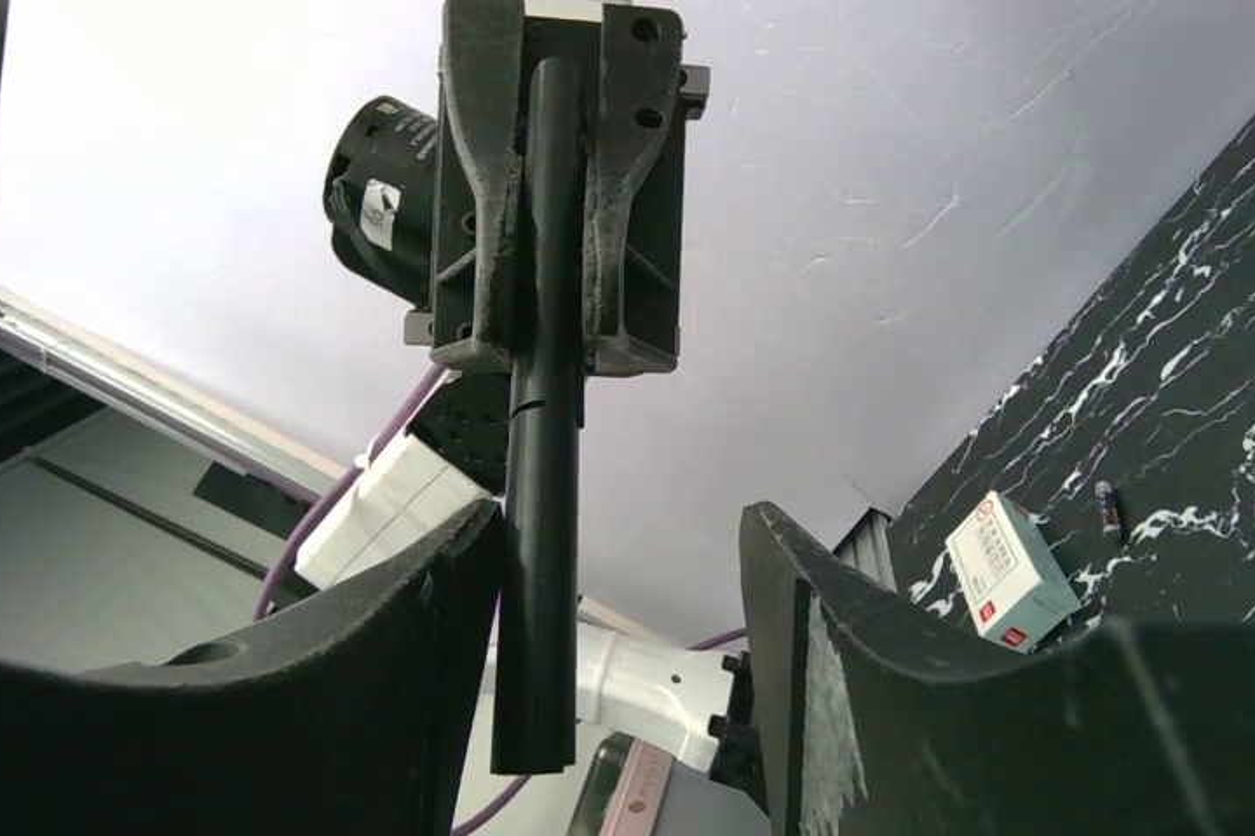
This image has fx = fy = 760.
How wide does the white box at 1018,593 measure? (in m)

0.06 metres

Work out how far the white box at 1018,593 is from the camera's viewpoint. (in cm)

47 centimetres

